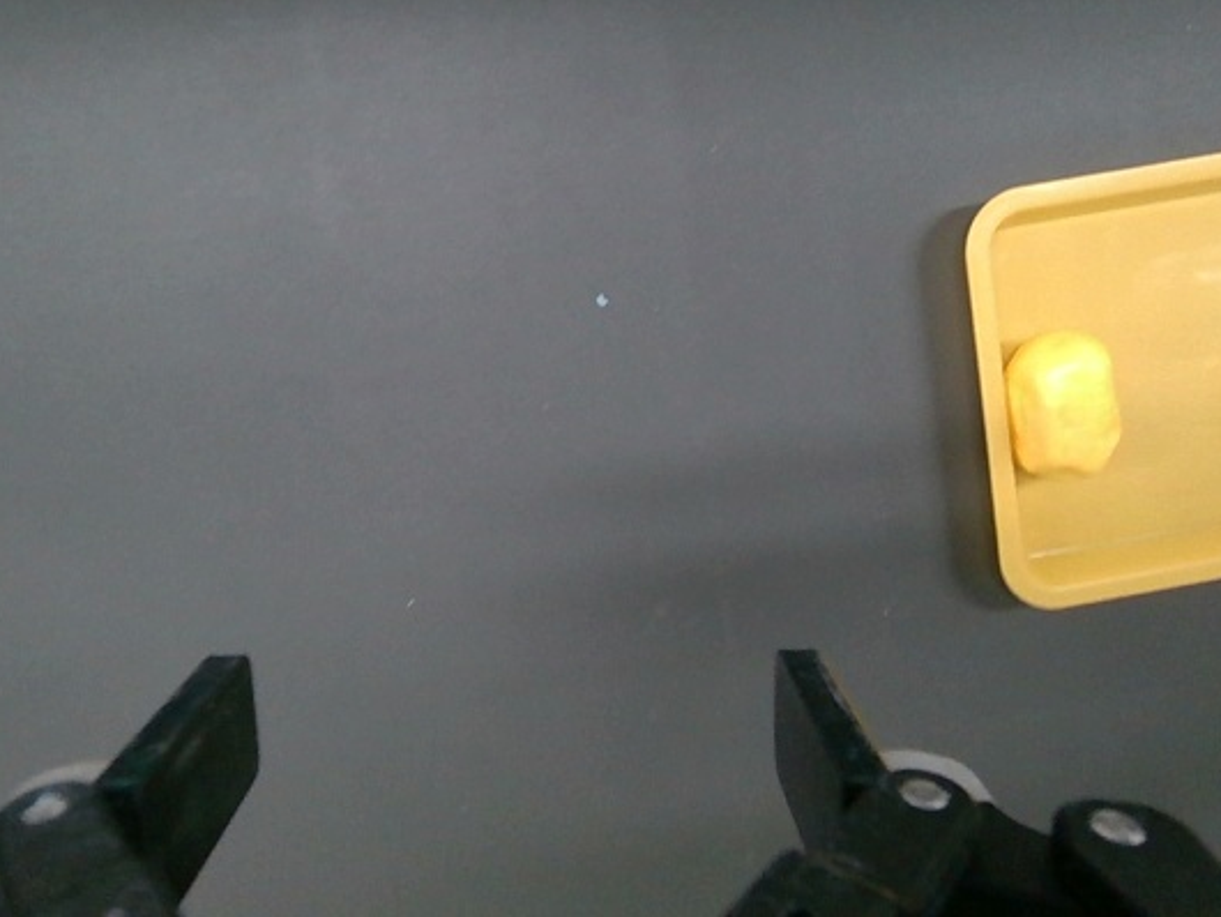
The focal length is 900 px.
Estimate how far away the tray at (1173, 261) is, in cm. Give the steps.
True size ≈ 26.2 cm
Opposite edges: (1130, 169), (1177, 584)
Size in pixels = √((1177 - 1130)² + (584 - 169)²) = 418 px
Depth = focal length · true size / size in pixels = 900 · 26.2 / 418 = 56.4 cm
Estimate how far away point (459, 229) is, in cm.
53.9
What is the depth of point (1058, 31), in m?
0.54
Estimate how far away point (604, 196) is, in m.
0.54
